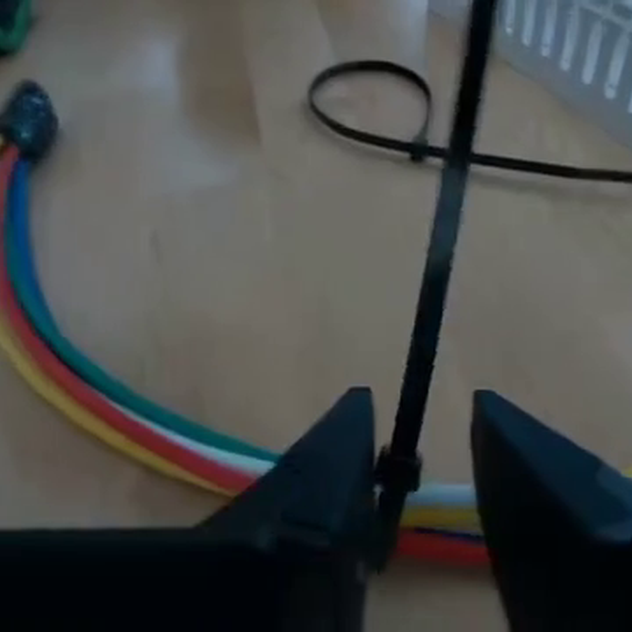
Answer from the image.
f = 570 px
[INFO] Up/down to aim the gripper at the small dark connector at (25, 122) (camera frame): up
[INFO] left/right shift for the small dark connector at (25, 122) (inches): left: 5.8
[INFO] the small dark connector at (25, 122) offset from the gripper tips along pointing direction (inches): 5.9
